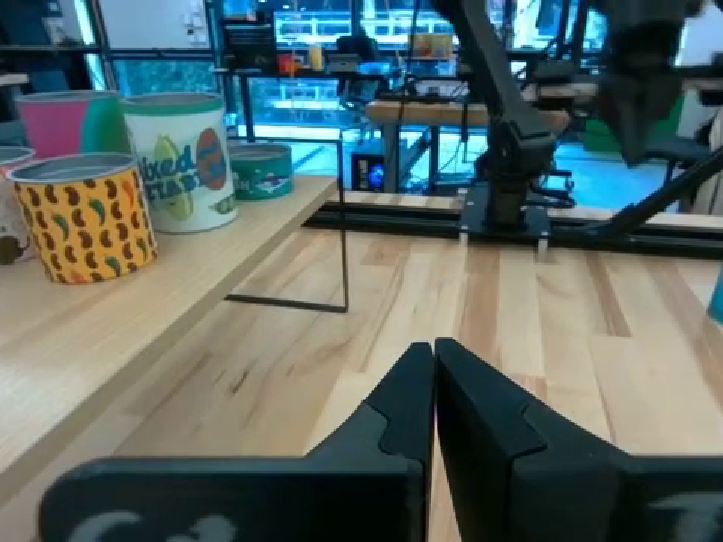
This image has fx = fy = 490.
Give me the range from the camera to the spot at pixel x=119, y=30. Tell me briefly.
The depth is 4.57 metres.
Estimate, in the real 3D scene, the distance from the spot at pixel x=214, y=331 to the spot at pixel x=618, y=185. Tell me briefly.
Best guess: 3.41 metres.
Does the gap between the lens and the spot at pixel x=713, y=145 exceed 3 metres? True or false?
False
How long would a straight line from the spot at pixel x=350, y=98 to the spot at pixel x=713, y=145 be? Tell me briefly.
About 2.32 metres.
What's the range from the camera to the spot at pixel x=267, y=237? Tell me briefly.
The depth is 0.33 metres.
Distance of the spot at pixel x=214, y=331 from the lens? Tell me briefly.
0.49 metres.
